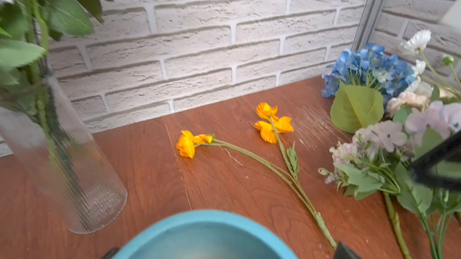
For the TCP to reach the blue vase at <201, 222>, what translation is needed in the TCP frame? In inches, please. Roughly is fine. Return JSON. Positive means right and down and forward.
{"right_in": 0, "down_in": -1, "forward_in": 0}
